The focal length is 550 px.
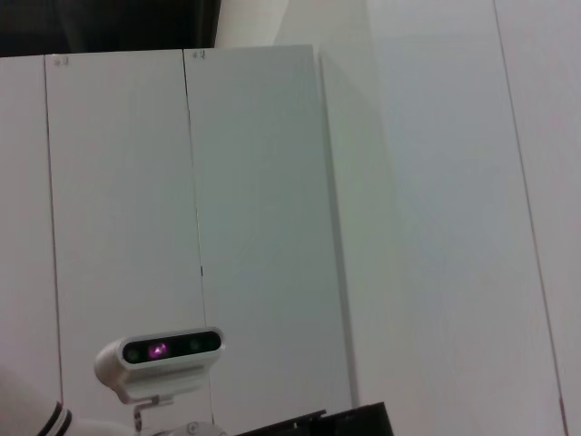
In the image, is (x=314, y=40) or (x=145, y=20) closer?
(x=314, y=40)

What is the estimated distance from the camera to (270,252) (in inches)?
50.40

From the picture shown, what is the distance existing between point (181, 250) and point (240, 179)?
0.695 ft

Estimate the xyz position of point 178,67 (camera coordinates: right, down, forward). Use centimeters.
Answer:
(-27.0, -35.2, 126.7)

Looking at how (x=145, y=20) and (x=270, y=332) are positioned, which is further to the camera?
(x=145, y=20)

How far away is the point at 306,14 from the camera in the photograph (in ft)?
4.631

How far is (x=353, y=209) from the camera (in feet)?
3.942

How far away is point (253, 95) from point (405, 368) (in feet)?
2.311

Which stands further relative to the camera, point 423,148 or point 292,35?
point 292,35

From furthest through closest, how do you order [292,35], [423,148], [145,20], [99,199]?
1. [145,20]
2. [292,35]
3. [99,199]
4. [423,148]

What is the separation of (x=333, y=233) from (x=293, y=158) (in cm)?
20.4

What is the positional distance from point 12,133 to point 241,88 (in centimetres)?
49.8

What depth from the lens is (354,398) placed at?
1.264 m

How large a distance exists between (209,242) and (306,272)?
0.238 m

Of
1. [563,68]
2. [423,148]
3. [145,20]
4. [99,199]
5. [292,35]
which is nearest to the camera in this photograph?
[563,68]

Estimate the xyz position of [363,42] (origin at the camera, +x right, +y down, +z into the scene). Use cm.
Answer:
(13.2, -35.1, 108.6)

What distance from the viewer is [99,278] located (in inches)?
46.25

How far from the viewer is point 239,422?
122.7 cm

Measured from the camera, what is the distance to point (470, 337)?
800 millimetres

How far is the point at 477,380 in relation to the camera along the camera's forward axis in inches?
31.05

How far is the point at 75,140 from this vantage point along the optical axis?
1.191 m

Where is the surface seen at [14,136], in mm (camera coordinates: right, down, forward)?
(-581, -174, 1145)

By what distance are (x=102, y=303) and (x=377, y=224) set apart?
0.602 m
